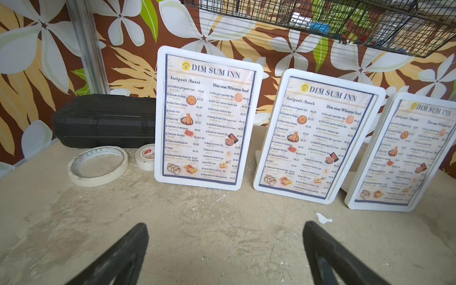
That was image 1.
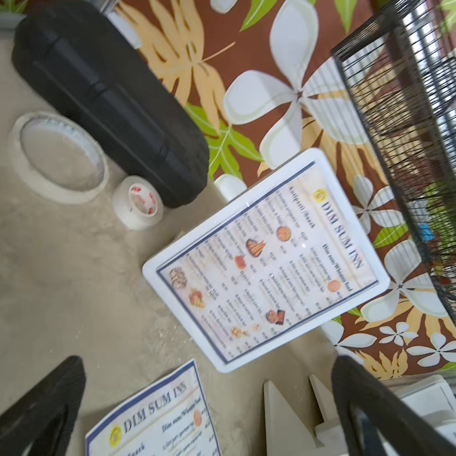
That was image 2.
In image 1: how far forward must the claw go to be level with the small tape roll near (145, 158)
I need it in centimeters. About 21.0 centimetres
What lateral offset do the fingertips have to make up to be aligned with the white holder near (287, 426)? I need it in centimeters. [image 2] Right 11.3 centimetres
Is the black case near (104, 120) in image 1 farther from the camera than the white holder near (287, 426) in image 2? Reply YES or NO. NO
